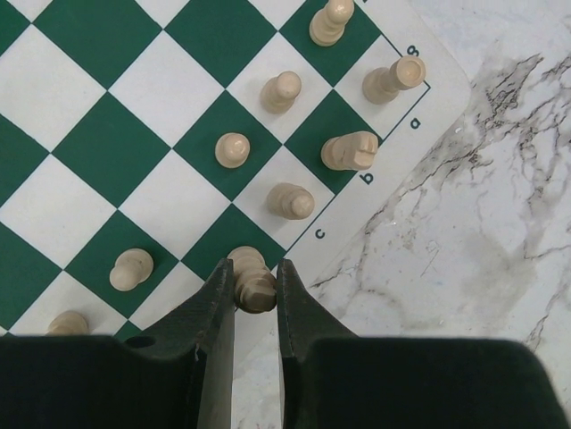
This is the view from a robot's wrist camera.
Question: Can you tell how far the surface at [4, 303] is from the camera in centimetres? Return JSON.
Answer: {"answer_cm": 16.8}

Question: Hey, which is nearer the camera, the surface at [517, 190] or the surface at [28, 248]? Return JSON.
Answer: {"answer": "surface at [28, 248]"}

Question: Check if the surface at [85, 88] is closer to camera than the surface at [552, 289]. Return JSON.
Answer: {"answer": true}

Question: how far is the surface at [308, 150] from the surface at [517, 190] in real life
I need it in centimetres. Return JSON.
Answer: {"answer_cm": 12.2}

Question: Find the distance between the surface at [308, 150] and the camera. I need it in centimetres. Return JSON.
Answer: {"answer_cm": 18.9}

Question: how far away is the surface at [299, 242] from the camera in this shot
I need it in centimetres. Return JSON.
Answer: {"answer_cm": 19.3}

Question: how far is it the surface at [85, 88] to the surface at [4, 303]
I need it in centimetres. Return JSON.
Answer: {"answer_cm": 10.2}

